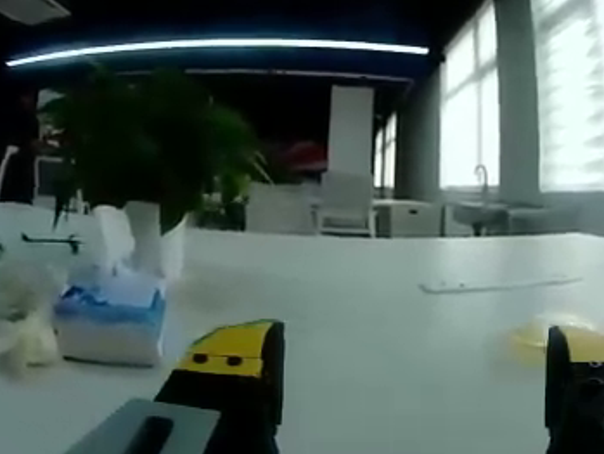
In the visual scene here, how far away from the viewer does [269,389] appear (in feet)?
0.316

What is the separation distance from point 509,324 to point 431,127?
15.026ft

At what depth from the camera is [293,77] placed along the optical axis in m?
5.201

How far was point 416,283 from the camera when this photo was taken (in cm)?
59.3

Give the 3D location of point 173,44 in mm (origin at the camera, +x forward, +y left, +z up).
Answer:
(3854, 1678, 2055)

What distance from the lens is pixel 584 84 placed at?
4.623 ft

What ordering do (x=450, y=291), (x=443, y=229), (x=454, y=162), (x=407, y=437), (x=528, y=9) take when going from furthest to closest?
(x=454, y=162)
(x=443, y=229)
(x=528, y=9)
(x=450, y=291)
(x=407, y=437)

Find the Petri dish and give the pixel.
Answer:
(573, 335)

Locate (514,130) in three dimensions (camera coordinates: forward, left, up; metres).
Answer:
(2.220, -1.501, 0.669)

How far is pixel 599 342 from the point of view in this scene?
7.5 cm

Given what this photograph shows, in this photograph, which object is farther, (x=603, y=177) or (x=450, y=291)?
(x=603, y=177)

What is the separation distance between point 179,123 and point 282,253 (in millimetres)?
470

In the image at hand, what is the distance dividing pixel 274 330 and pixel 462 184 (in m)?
3.725

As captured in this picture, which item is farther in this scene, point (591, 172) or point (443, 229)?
point (443, 229)

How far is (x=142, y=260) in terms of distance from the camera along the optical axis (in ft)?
1.612

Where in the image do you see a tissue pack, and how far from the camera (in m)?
(111,319), 0.276 m

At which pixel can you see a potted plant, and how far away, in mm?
(151, 158), 421 mm

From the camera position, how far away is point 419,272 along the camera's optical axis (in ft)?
2.170

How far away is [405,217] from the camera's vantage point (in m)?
2.995

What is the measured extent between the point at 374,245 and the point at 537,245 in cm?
47.5
